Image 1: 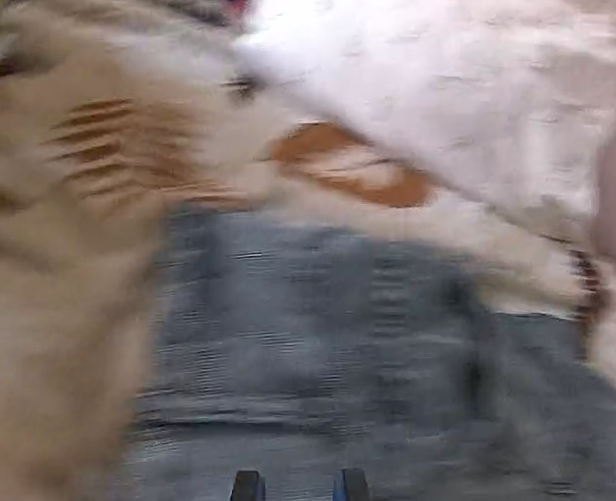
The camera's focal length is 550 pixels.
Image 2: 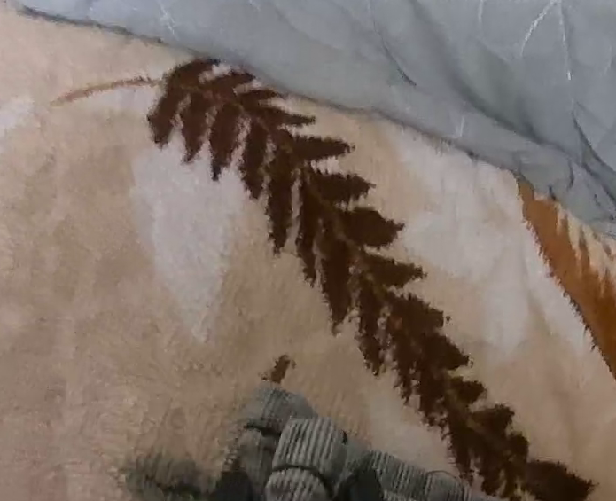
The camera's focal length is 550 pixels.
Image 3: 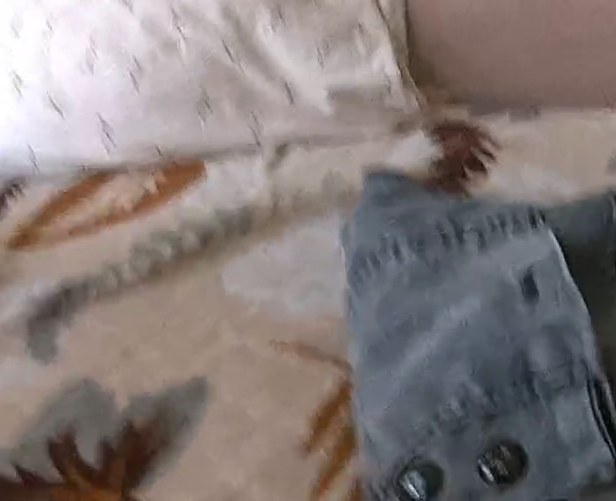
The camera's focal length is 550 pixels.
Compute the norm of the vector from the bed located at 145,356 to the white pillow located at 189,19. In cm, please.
27.1 centimeters
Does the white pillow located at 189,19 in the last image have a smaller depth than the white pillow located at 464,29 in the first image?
Yes
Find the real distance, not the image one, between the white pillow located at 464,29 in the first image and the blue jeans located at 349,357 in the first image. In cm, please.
37.4 centimeters
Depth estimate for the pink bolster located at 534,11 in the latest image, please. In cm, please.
49.3 centimeters
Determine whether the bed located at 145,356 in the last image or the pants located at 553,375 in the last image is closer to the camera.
The pants
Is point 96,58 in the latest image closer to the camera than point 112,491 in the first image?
No
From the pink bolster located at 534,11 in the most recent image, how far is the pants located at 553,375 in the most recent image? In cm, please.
48.1 centimeters
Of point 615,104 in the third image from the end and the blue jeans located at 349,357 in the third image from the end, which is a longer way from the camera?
Point 615,104 in the third image from the end
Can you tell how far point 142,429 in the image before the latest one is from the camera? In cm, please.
13.5 centimeters
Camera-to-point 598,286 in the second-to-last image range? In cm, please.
20.6 centimeters
